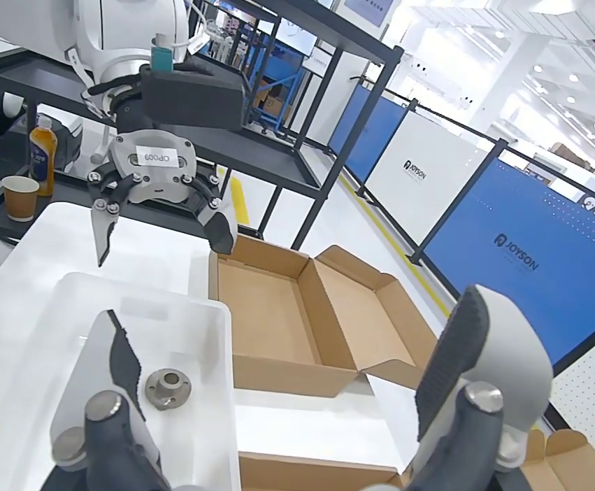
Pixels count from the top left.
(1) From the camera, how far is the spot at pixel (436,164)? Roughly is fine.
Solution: 2.6 m.
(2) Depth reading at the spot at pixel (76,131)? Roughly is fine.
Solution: 1.3 m.
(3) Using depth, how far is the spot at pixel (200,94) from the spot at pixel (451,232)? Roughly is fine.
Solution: 2.6 m.
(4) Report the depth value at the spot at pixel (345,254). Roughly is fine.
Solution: 0.8 m.
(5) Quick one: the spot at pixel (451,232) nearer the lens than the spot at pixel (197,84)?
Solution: No.
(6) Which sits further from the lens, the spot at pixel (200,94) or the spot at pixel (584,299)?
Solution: The spot at pixel (584,299).
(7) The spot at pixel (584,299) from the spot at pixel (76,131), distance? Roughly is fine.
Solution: 2.5 m.
